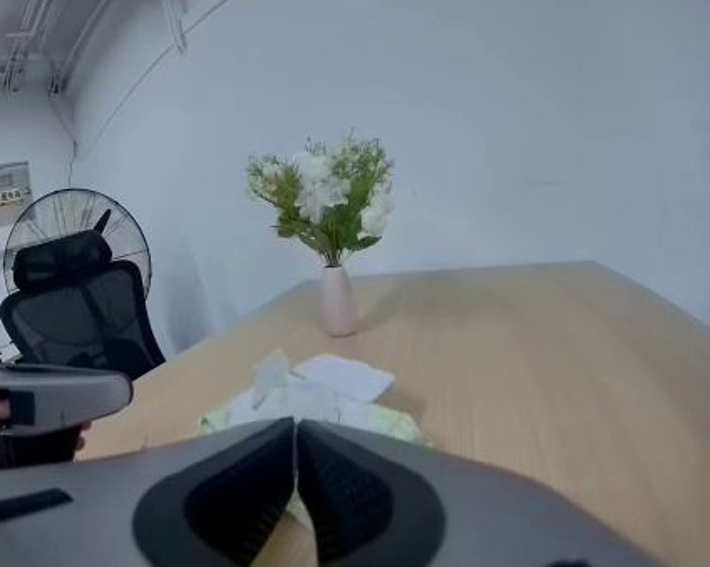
[request] Between point (263,84) and point (166,111), which is further from where the shot was taken?
[reply] point (166,111)
[request] What's the straight distance from point (231,193) over to point (191,132)?
[reply] 40.6 centimetres
[request] Could you estimate how far point (305,380) is from the camera?
[reply] 21.8 centimetres
[request] What's the z-distance of point (191,132) from the camera?
[reply] 95.3 centimetres
[request] Which object lies further away from the lens, point (231,193) or point (422,285)?
[reply] point (231,193)
[request] point (310,320) further than 100 centimetres from cam
Answer yes or no.
[reply] no
